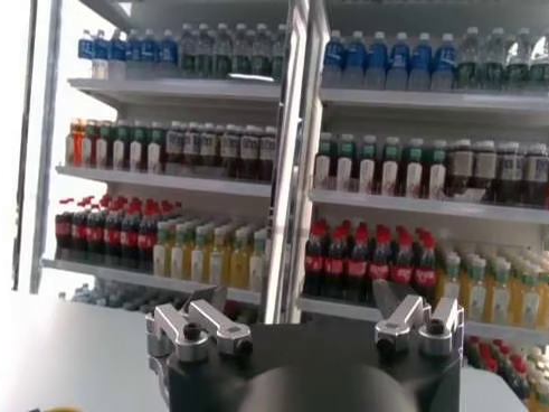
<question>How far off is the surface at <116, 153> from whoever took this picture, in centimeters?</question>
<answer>142.4 centimeters.</answer>
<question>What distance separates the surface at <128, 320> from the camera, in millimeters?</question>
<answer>Approximately 733 millimeters.</answer>
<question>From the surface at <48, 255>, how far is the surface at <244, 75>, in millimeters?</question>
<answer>Looks like 1022 millimeters.</answer>
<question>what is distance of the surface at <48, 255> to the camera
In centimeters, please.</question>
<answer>I'd say 147.3 centimeters.</answer>
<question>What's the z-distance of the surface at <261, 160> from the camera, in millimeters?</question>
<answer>It's 1309 millimeters away.</answer>
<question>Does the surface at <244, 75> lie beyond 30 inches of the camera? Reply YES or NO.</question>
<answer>YES</answer>
